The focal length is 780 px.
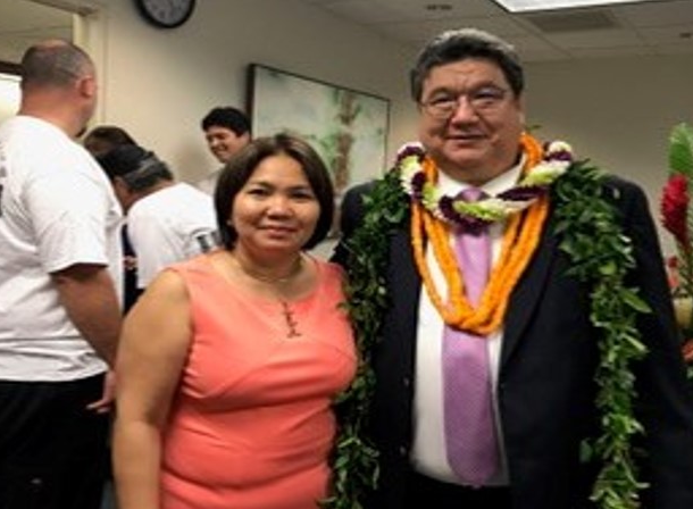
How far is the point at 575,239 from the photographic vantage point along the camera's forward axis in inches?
43.8

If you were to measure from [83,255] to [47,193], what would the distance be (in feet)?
0.46

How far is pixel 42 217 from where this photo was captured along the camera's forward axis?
5.05 ft

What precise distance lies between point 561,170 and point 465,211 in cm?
16

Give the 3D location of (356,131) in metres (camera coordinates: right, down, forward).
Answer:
(0.06, -0.76, 4.84)

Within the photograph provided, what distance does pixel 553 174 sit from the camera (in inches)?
45.6

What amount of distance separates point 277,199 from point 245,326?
0.20 metres

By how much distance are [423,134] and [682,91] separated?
4.98m

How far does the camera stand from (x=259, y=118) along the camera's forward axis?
3937 mm

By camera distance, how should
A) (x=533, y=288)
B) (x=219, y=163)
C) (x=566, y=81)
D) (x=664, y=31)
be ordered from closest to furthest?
(x=533, y=288)
(x=219, y=163)
(x=664, y=31)
(x=566, y=81)

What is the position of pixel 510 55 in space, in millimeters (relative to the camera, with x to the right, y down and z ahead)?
(247, -300, 1175)

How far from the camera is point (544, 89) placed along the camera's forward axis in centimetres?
598

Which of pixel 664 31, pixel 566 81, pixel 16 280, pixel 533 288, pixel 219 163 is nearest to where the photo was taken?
pixel 533 288

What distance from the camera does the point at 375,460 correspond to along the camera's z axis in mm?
1170

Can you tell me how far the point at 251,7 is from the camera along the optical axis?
3.88 metres

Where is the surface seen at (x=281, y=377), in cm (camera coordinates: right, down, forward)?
(-9, 18, 113)

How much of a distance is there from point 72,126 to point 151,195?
28.4 inches

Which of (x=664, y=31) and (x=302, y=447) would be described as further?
(x=664, y=31)

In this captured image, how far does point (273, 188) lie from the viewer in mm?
1194

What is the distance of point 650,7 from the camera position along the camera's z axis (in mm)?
4120

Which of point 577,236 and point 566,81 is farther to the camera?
point 566,81

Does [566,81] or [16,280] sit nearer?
[16,280]

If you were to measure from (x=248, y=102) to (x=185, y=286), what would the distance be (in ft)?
9.39
